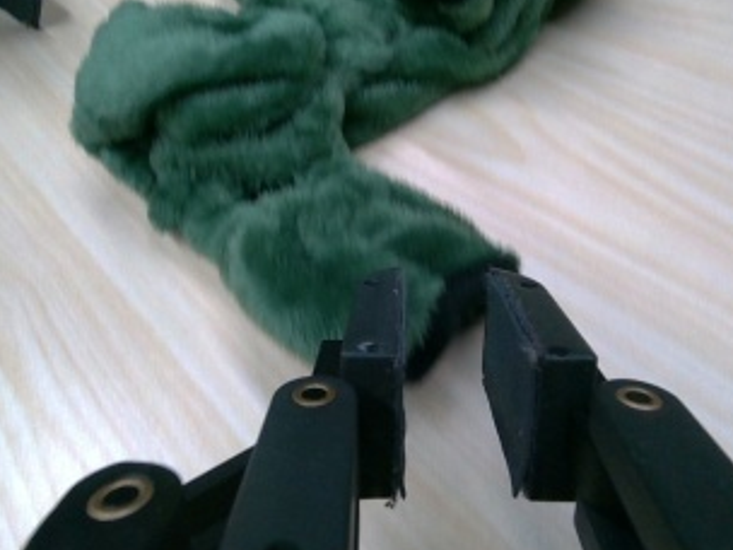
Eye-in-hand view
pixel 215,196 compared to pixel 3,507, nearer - Pixel 3,507
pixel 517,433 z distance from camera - 7.9 cm
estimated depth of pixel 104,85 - 16.8 cm
